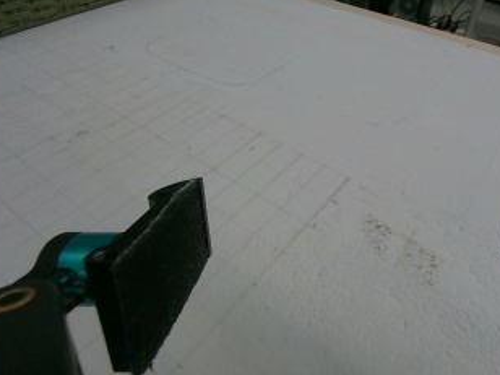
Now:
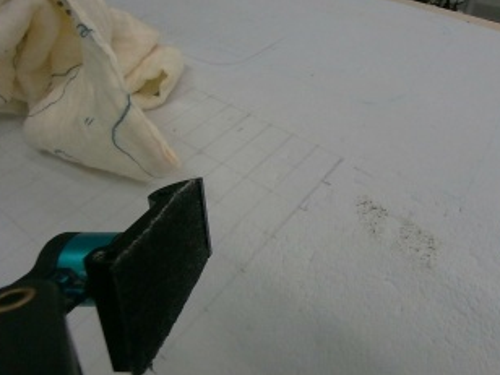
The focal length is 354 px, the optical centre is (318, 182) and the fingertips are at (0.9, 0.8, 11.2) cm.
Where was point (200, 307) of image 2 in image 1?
[215, 319]
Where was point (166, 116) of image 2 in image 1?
[181, 134]
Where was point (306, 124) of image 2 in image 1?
[313, 144]
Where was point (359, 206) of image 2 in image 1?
[365, 225]
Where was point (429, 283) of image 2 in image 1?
[431, 299]
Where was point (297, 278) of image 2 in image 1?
[306, 293]
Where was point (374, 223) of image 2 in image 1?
[378, 241]
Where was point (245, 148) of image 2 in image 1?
[257, 167]
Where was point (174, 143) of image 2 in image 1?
[188, 160]
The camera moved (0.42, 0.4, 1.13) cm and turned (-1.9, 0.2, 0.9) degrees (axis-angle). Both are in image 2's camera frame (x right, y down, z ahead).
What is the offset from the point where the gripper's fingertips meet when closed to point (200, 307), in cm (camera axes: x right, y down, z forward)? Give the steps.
In image 1: (215, 319)
Lens distortion: small
With the camera's turn undone = (215, 319) rotated by (1.9, -0.2, -0.9) degrees = (217, 307)
Shift in x = 217 - 200 = 17 px
Pixels from centre = 217 - 318 = -101 px
Depth = (focal length * move right - pixels from centre * move ahead) / shift = (354 * 0.42 - (-101) * 1.13) / 17 = (148.68 - (-114.13)) / 17 = 262.81 / 17 = 15.5 cm
Right of the camera = (x - centre x) * depth / focal length = (200 - 318) * 15.5 / 354 = -5.2 cm
Down from the camera = (y - centre y) * depth / focal length = (307 - 182) * 15.5 / 354 = 5.5 cm
Offset = (right, down, depth) - fingertips = (-5.2, 5.5, 15.5) - (0.9, 0.8, 11.2) = (-6.1, 4.7, 4.3) cm
Between the fingers? no
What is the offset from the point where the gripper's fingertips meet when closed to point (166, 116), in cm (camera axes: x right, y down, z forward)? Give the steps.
In image 1: (181, 134)
Lens distortion: small
With the camera's turn undone = (181, 134) rotated by (1.9, -0.2, -0.9) degrees = (178, 124)
Shift in x = 178 - 166 = 12 px
Pixels from centre = 178 - 318 = -140 px
Depth = (focal length * move right - pixels from centre * move ahead) / shift = (354 * 0.42 - (-140) * 1.13) / 12 = (148.68 - (-158.2)) / 12 = 306.88 / 12 = 25.6 cm
Right of the camera: about -11.1 cm
Down from the camera: about -4.9 cm
Offset = (right, down, depth) - fingertips = (-11.1, -4.9, 25.6) - (0.9, 0.8, 11.2) = (-12.0, -5.7, 14.4) cm
Between the fingers? no
